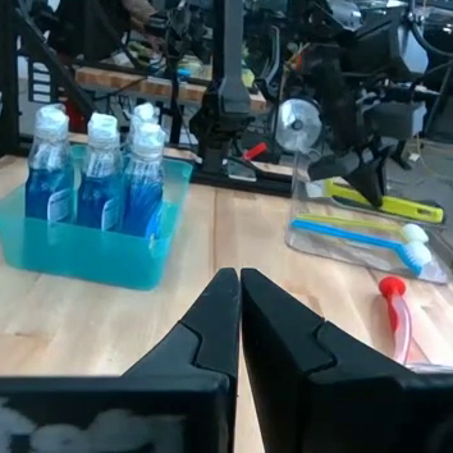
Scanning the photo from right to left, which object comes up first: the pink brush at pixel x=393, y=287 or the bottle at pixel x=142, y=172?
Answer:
the pink brush
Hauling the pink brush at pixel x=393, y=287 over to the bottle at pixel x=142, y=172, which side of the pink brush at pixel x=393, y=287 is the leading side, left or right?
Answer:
left
